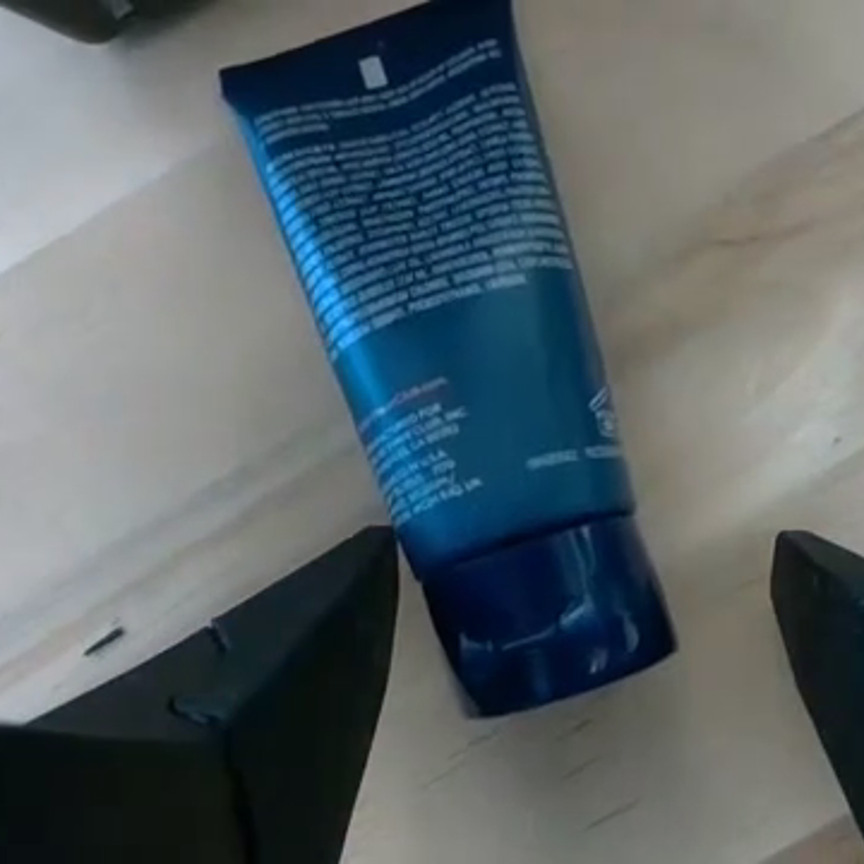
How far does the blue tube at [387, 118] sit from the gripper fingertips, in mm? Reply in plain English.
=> Distance is 70 mm.
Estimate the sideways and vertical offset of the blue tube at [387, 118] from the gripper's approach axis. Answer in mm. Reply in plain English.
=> You'd move 28 mm to the left and 60 mm up.
